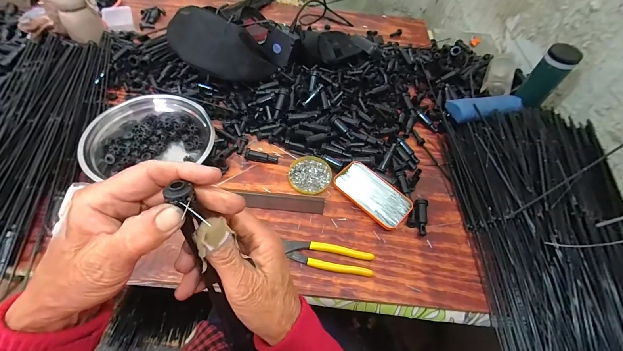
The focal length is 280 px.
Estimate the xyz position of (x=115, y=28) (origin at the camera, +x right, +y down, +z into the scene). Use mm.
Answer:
(-550, -412, 797)

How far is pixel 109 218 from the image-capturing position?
0.613 ft

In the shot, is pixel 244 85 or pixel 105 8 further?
pixel 105 8

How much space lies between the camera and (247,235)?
0.240 metres

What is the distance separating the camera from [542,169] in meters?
0.535

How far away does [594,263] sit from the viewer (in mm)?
454

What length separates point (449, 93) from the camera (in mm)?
714

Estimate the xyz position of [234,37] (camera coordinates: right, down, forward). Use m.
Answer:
(-0.169, -0.299, 0.620)

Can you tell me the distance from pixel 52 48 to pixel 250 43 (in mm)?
444

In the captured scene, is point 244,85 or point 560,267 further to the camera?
point 244,85

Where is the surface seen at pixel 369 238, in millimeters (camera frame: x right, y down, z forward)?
(103, 112, 502)

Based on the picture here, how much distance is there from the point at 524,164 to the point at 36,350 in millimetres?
718

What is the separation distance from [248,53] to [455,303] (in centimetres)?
63.4

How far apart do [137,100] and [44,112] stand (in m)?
0.179

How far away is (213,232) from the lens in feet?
0.657

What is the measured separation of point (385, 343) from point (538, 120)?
0.900m

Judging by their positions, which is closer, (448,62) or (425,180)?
(425,180)

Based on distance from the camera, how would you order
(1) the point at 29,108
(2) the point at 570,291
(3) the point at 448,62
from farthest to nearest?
1. (3) the point at 448,62
2. (1) the point at 29,108
3. (2) the point at 570,291

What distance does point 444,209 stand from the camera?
0.551 meters

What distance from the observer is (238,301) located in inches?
8.46

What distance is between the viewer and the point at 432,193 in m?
0.568

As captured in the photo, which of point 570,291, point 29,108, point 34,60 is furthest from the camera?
point 34,60

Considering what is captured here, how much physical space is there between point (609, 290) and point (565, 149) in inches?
9.92
